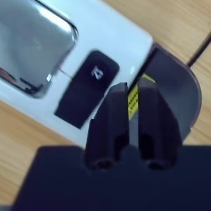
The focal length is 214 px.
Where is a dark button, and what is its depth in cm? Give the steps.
Pixel: (86, 86)
Endpoints: (66, 121), (107, 56)
Size in pixels = √((107 - 66)² + (121 - 56)²) = 77 px
Actual size ≈ 4.8 cm
Depth = focal length × actual size / size in pixels = 214 × 4.8 / 77 = 13.3 cm
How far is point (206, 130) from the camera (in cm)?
37.0
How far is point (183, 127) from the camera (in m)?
0.19
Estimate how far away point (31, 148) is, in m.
0.36
